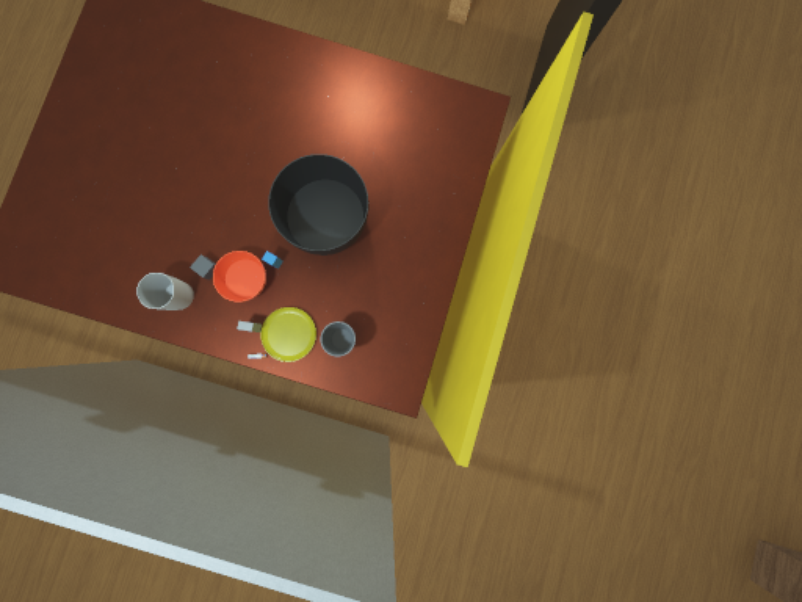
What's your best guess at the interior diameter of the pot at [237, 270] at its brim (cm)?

12.0 cm

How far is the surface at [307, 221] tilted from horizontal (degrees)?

0 degrees

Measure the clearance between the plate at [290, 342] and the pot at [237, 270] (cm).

5.5 cm

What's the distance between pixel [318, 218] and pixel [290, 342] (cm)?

32.2 cm

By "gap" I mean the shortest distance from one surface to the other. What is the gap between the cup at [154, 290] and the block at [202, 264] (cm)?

3.7 cm

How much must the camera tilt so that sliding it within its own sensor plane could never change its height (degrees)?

6 degrees

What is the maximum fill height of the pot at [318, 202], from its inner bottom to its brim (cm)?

11.5 cm

